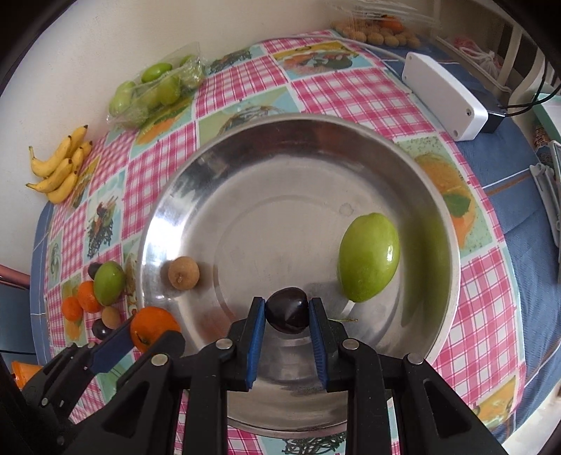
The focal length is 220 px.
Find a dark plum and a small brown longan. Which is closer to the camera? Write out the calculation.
Dark plum: pixel (286, 311), depth: about 11.4 cm
Small brown longan: pixel (183, 272), depth: about 15.0 cm
Comparison: 11.4 < 15.0
Closer: dark plum
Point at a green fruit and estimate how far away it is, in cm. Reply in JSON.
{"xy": [368, 257], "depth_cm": 11.1}
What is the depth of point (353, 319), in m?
0.136
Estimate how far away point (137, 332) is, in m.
0.105
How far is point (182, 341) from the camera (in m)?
0.113
